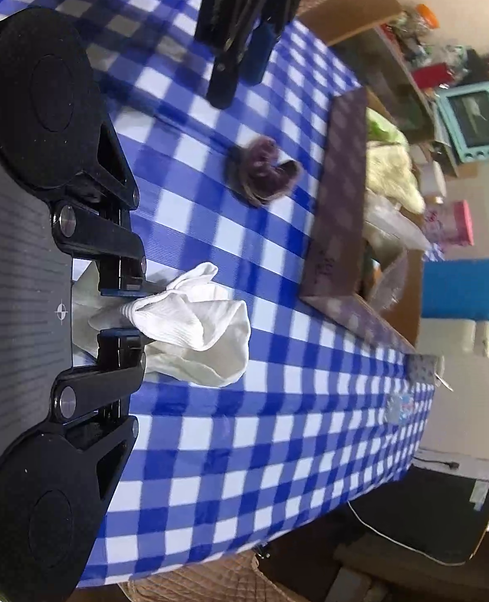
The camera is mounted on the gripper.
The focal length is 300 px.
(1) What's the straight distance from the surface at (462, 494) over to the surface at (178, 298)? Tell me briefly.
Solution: roughly 102.3 centimeters
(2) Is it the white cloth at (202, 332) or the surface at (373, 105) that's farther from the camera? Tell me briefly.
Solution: Probably the surface at (373, 105).
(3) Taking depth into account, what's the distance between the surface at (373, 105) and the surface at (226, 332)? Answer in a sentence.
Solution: My estimate is 45.1 centimeters.
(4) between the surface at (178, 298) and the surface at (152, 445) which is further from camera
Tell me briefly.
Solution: The surface at (152, 445), by depth.
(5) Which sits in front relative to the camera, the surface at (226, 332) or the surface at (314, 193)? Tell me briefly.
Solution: Looks like the surface at (226, 332).
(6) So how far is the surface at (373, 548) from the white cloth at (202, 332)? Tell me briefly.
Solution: Close to 299.1 centimeters.
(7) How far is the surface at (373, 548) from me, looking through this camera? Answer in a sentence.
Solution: The surface at (373, 548) sits about 186.9 centimeters away.
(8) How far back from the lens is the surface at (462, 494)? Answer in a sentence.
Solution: The camera is 61.7 centimeters from the surface at (462, 494).
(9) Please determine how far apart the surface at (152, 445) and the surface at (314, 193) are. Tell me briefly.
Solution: roughly 31.0 centimeters
